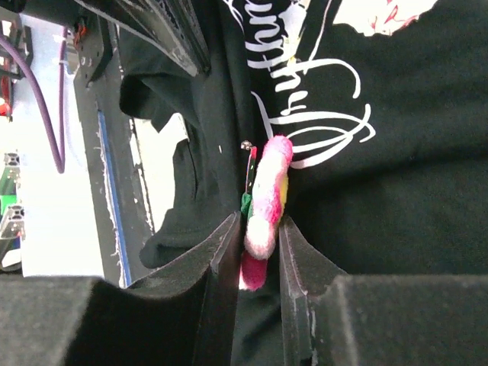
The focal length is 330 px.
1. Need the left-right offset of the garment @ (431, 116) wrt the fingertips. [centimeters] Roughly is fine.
Right 7 cm
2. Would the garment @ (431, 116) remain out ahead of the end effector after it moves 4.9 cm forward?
No
